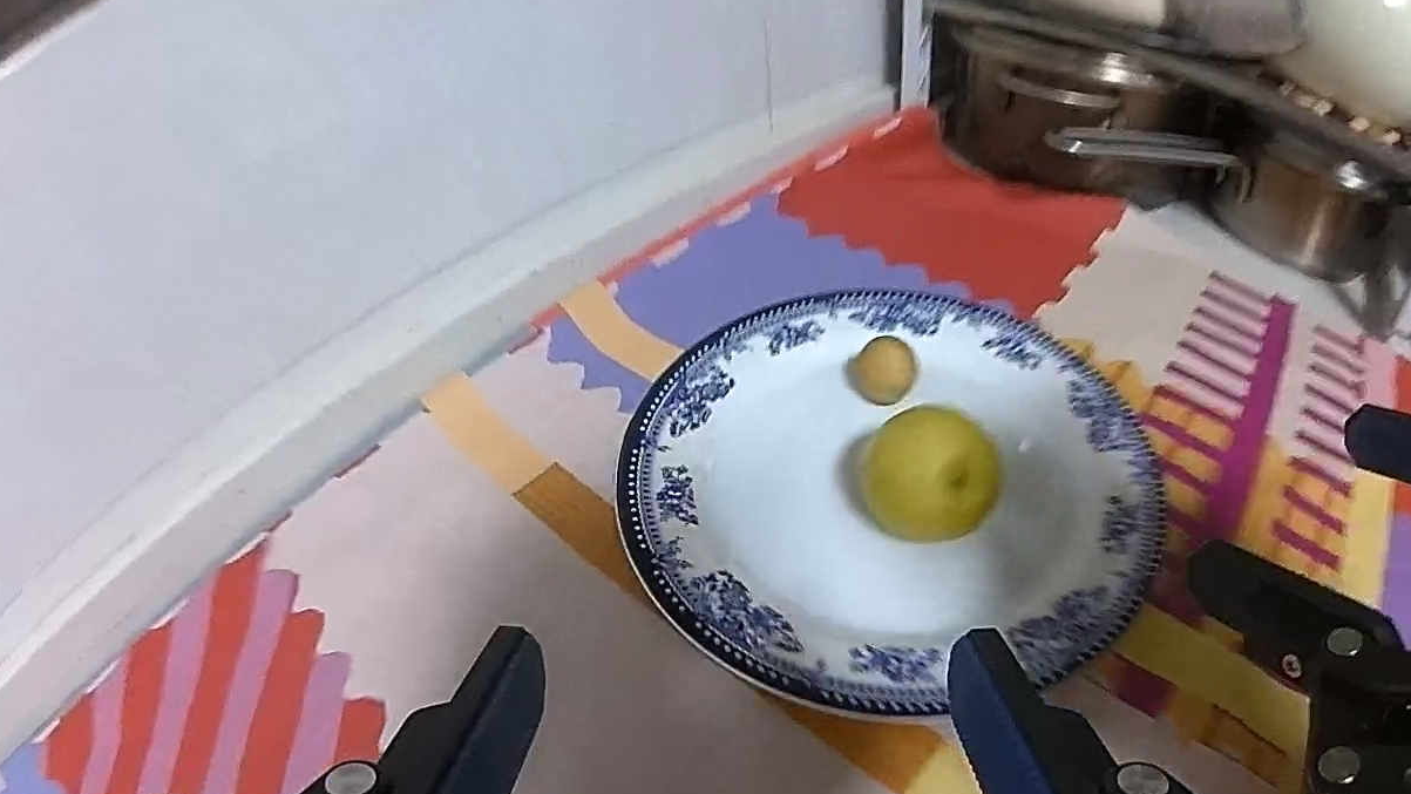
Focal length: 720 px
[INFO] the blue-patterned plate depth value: 10.5 in
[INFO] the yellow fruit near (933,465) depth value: 9.2 in
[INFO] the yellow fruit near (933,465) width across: 1.9 in
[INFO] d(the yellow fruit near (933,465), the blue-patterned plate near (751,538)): 2.9 in
